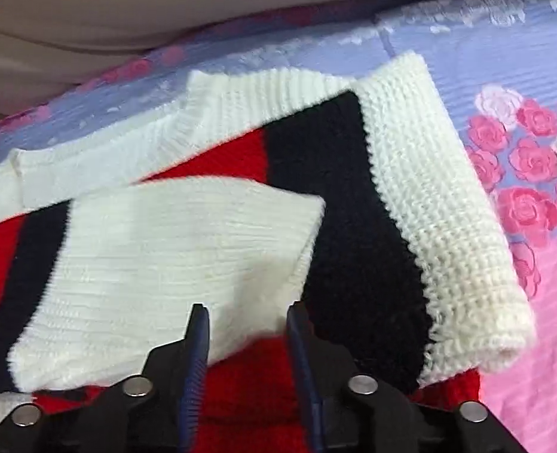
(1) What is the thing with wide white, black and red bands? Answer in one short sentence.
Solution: It is a knitted garment that looks like a sweater.
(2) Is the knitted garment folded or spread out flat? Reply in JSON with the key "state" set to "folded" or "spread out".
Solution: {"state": "folded"}
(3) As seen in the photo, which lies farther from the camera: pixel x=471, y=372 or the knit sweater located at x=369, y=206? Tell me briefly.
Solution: The farther one is the knit sweater located at x=369, y=206.
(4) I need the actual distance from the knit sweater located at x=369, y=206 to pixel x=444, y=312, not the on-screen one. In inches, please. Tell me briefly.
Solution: I get 2.4 inches.
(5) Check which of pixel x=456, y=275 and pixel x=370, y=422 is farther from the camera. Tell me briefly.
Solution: It would be pixel x=456, y=275.
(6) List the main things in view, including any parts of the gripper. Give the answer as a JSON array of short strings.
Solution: ["knitted garment", "floral fabric", "gripper fingers"]
